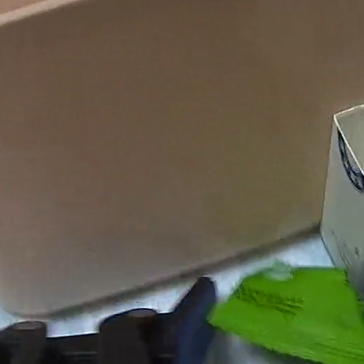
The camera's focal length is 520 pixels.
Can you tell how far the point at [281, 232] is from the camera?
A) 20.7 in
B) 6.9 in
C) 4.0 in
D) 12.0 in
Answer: B
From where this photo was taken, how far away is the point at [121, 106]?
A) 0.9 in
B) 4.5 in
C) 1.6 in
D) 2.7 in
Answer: B
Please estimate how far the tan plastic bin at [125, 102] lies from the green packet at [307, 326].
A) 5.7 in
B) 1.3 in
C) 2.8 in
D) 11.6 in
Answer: C
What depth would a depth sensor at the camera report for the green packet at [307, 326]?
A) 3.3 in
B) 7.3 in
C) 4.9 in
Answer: C
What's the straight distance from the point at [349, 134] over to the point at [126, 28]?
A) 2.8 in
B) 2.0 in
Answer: A
